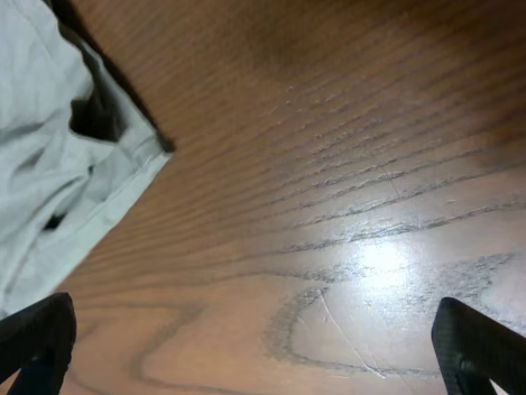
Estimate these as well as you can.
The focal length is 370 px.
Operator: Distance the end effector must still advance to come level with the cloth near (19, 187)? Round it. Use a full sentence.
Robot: Ignoring sideways offset, the cloth is ahead of the fingertips along the approach axis by 6 inches.
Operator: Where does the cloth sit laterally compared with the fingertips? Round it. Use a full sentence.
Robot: Centering the tool tip on the cloth calls for a sideways translation of 7 inches left.
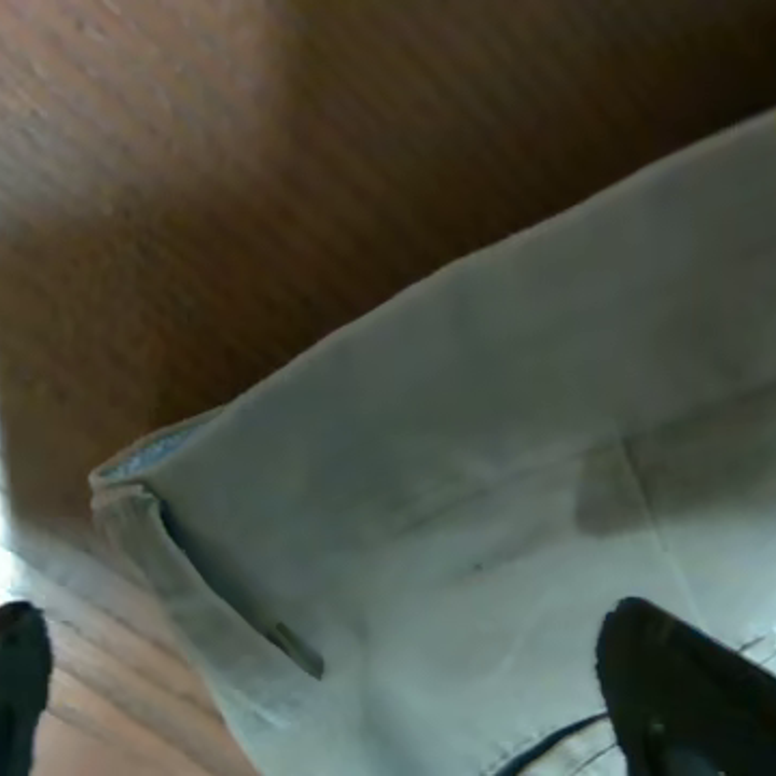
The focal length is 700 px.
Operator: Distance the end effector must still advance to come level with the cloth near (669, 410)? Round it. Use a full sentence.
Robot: Ignoring sideways offset, the cloth near (669, 410) is ahead of the fingertips along the approach axis by 2 inches.
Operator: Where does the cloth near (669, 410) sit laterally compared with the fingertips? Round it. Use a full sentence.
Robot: Centering the tool tip on the cloth near (669, 410) calls for a sideways translation of 3 inches right.
